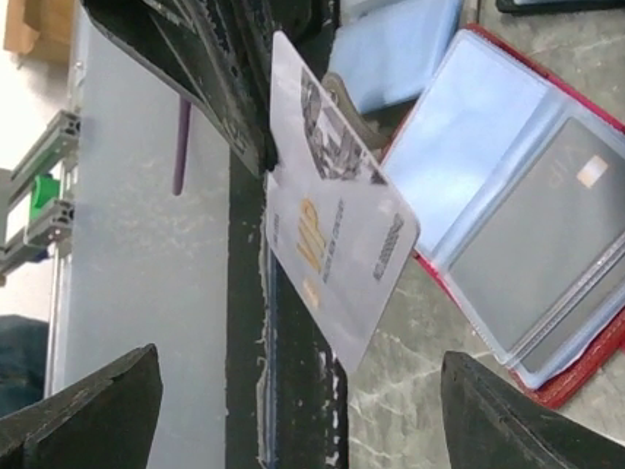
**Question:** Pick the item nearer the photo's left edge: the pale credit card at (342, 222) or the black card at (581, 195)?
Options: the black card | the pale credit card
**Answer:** the pale credit card

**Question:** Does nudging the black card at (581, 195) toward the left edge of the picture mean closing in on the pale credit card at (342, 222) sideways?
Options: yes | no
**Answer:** yes

